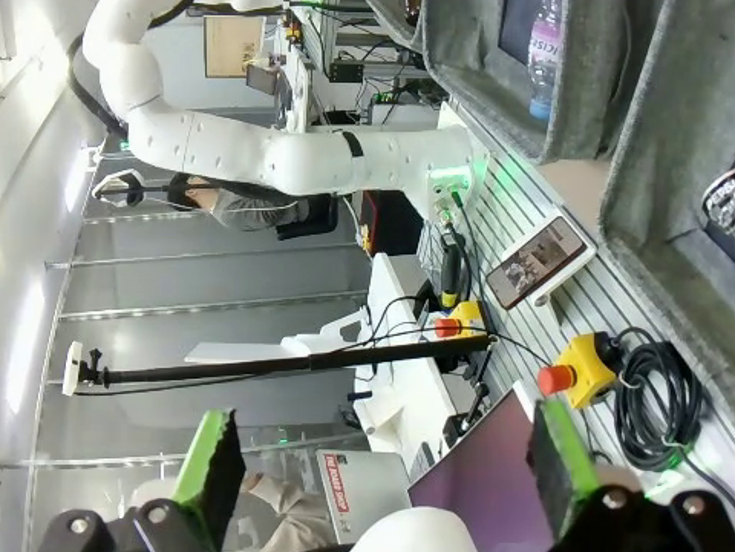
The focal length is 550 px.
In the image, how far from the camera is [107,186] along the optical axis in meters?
2.348

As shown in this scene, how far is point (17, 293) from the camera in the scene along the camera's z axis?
117.77 inches

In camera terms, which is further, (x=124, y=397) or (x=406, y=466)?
(x=124, y=397)

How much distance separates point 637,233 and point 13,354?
3.437 metres

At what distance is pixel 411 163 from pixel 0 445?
9.421 ft

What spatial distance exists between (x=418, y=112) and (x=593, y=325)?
1.823 m

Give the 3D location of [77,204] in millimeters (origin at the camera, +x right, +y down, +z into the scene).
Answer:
(-2453, -586, 4202)

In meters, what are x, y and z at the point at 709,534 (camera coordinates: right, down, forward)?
(0.061, 0.047, 0.078)

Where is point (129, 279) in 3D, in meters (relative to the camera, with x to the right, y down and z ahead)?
(-1.767, 0.037, 3.847)

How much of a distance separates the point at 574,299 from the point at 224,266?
3686mm

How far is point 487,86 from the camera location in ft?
2.000

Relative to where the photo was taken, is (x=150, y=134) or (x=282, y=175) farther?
(x=282, y=175)

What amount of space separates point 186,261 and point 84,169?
146.1 centimetres

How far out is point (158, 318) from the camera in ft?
12.009

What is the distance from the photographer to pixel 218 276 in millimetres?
4071

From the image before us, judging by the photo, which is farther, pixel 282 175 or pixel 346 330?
pixel 346 330

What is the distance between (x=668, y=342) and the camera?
1.873 feet

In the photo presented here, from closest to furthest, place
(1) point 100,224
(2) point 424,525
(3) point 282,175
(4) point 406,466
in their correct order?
(2) point 424,525 < (3) point 282,175 < (4) point 406,466 < (1) point 100,224

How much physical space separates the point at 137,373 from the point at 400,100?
6.429 ft

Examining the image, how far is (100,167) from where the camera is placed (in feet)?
15.176

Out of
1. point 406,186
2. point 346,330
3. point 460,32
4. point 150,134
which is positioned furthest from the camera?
point 346,330

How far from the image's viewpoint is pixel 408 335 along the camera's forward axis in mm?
1154

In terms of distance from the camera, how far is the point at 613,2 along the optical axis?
36.1 centimetres
